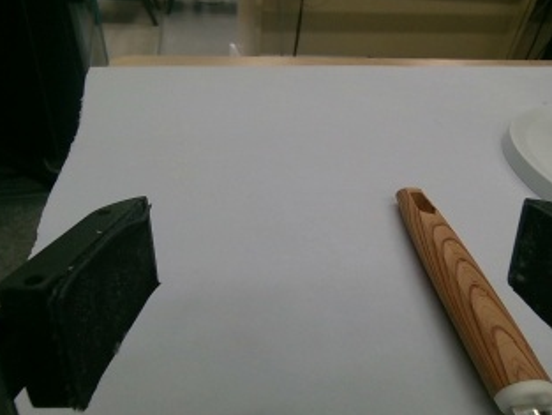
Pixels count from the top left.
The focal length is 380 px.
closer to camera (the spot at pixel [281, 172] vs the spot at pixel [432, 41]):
The spot at pixel [281, 172].
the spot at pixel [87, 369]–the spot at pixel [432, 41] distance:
181.3 cm.
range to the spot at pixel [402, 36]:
154.1 cm.
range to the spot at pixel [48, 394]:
6.4 cm.
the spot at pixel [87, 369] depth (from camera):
6.8 cm.
